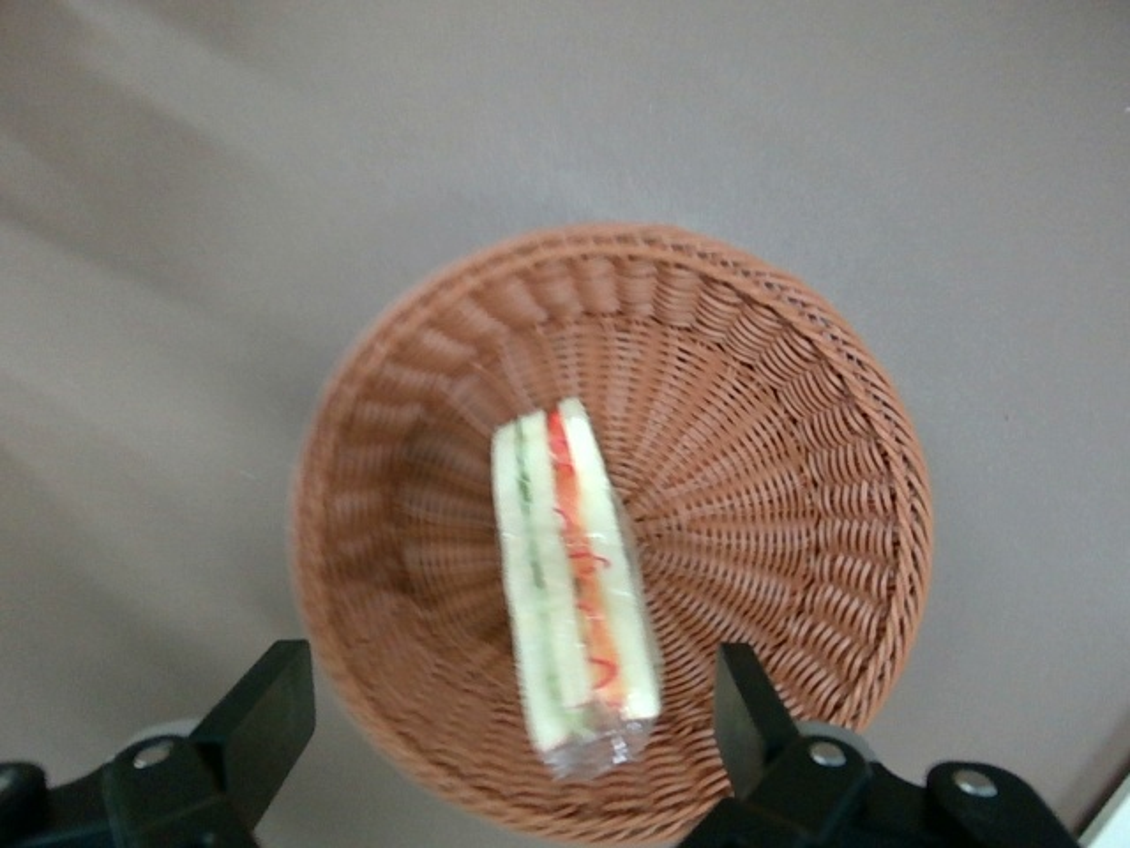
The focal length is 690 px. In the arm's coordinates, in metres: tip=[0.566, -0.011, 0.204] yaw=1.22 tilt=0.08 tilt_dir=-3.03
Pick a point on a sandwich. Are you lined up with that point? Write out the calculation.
Sandwich: at (574, 575)
Where the gripper would land: (550, 531)
Error right in the picture ≈ 0.011 m
Error up in the picture ≈ -0.014 m
Picture right, in the arm's axes = (cos(yaw), sin(yaw)) = (cos(1.22), sin(1.22)) = (0.344, 0.939)
Picture up, in the arm's axes = (-sin(yaw), cos(yaw)) = (-0.939, 0.344)
Move = error right × picture right + error up × picture up = 0.011 × (0.344, 0.939) + (-0.014) × (-0.939, 0.344) = (0.017, 0.006) m
Target = tip + move = (0.566, -0.011) + (0.017, 0.006) = (0.583, -0.005) m
Distance to move = √(0.017² + 0.006²) = 0.018 m
Lined up (within 0.02 m)? 0.018 < 0.02, so yes
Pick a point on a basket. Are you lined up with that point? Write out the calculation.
Basket: at (777, 460)
Where the gripper would land: (550, 531)
Error right in the picture ≈ 0.112 m
Error up in the picture ≈ 0.021 m
Picture right, in the arm's axes = (cos(yaw), sin(yaw)) = (cos(1.22), sin(1.22)) = (0.344, 0.939)
Picture up, in the arm's axes = (-sin(yaw), cos(yaw)) = (-0.939, 0.344)
Move = error right × picture right + error up × picture up = 0.112 × (0.344, 0.939) + 0.021 × (-0.939, 0.344) = (0.019, 0.112) m
Target = tip + move = (0.566, -0.011) + (0.019, 0.112) = (0.585, 0.101) m
Distance to move = √(0.019² + 0.112²) = 0.114 m
Lined up (within 0.02 m)? 0.114 ≥ 0.02, so no
